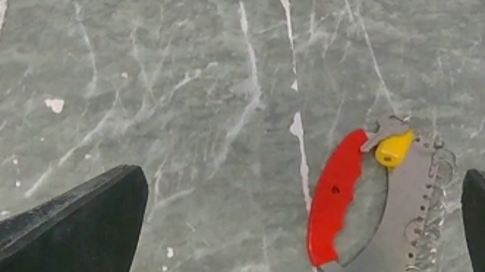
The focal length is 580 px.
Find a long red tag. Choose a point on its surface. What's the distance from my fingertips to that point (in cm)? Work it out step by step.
Where the fingertips would meet: at (330, 184), depth ~ 14.9 cm
Long red tag: at (337, 198), depth ~ 43.5 cm
Ahead = object depth - fingertip depth = 43.5 - 14.9 = 28.6 cm
Right of the fingertips ~ 0.8 cm
Down from the fingertips ~ 4.7 cm
Distance = sqrt(ahead**2 + right**2 + down**2) = sqrt(28.6**2 + 0.8**2 + 4.7**2) = 29.0 cm
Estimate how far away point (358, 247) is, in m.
0.427
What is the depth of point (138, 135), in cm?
41.8
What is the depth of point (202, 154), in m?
0.426
